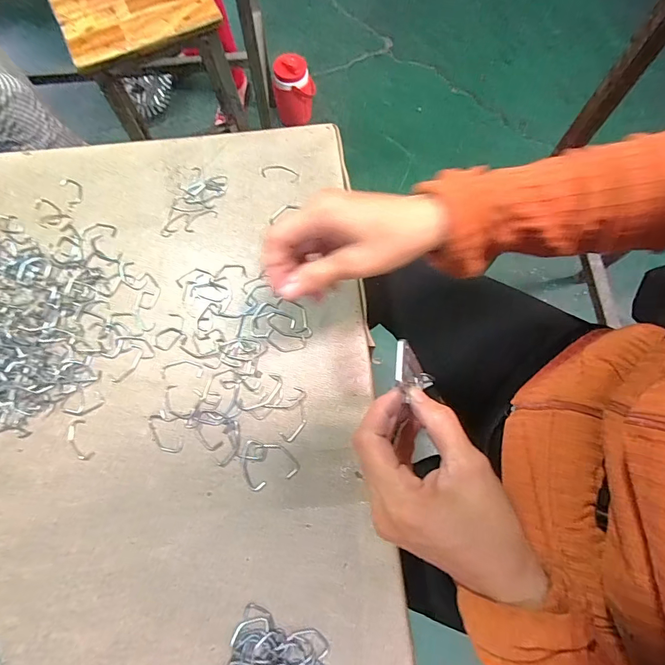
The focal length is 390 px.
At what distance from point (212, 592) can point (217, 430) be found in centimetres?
12.7

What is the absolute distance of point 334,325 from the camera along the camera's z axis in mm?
380

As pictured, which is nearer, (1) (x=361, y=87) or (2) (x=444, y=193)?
(2) (x=444, y=193)

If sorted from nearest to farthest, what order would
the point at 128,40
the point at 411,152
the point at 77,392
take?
the point at 77,392 < the point at 128,40 < the point at 411,152

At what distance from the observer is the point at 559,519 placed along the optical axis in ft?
0.956

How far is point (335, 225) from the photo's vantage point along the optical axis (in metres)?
0.244

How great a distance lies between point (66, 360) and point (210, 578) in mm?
238

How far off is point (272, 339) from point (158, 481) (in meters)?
0.159

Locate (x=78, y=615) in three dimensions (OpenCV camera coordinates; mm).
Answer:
(-202, 225, 308)

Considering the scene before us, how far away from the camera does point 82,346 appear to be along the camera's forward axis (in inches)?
14.77

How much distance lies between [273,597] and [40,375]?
290mm

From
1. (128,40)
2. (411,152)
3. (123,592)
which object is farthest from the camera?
(411,152)

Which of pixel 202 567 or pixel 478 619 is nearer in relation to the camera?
pixel 478 619

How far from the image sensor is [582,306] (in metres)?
0.997

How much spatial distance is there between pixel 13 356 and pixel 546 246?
474 millimetres

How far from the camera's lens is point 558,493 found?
297 mm

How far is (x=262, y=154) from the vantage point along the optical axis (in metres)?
0.442

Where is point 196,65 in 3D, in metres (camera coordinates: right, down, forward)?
(-0.402, -0.787, 1.142)

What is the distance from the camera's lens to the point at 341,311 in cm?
38.3

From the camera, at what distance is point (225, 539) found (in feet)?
1.060

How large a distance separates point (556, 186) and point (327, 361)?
0.745 feet

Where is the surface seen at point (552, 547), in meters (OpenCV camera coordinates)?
(0.168, 0.164, 0.296)

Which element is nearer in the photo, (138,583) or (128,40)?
(138,583)
